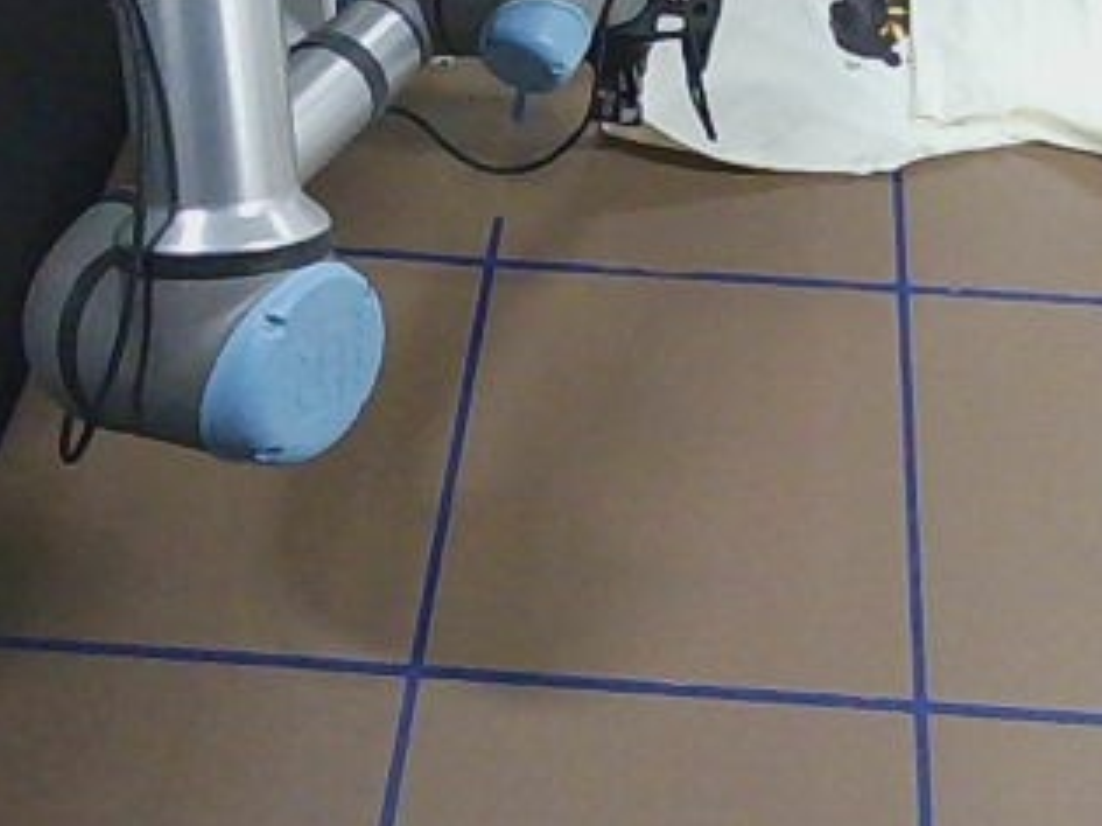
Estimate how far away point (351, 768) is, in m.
0.980
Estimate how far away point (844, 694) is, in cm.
101.3
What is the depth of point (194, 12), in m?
0.651
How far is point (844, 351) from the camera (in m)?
1.196
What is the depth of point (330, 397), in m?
0.727
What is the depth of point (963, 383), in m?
1.181
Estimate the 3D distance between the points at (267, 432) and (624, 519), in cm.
45.9
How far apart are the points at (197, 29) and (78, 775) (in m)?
0.623
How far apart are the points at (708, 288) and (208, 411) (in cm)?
61.9
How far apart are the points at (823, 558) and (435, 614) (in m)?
0.323
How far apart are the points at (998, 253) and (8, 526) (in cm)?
92.9
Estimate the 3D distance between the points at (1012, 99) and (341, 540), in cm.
80.2
